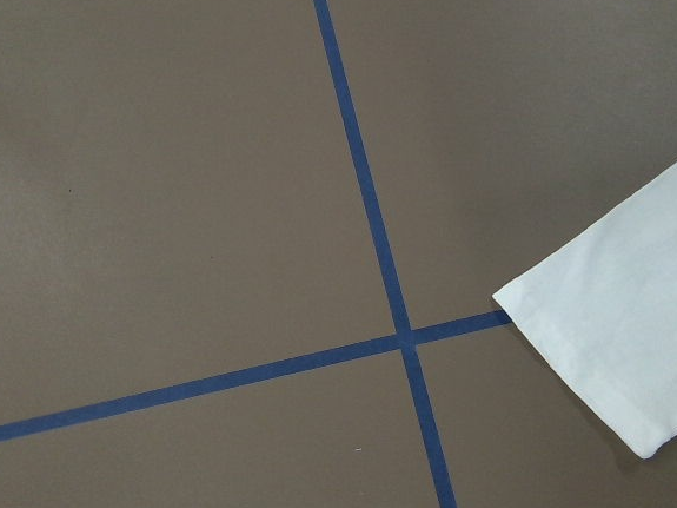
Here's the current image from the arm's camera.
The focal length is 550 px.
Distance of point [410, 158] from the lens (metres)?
approximately 0.388 m
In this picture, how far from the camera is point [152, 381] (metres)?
approximately 0.357 m
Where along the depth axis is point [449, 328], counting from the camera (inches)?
approximately 13.9 in
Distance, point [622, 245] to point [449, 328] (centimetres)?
approximately 12.7 cm
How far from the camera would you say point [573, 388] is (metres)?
approximately 0.338 m
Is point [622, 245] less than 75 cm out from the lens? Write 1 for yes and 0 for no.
1
